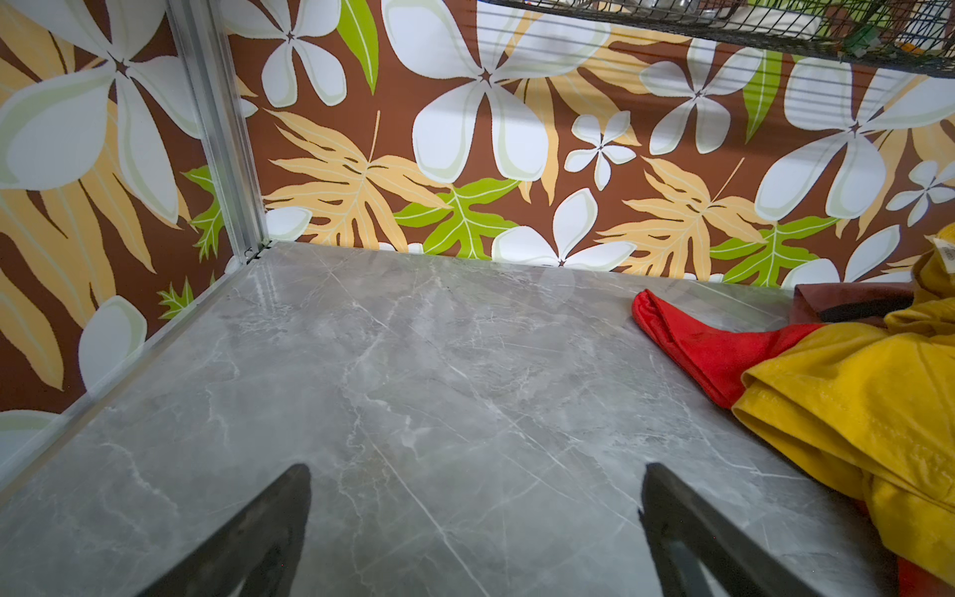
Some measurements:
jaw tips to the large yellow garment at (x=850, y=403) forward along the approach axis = 11.0 cm
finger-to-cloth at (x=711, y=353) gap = 32.6 cm
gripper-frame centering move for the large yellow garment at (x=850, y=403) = 26.0 cm right / 7.8 cm down
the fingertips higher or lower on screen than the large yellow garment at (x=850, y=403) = lower
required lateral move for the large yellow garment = right
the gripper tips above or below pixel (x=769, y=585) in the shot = above
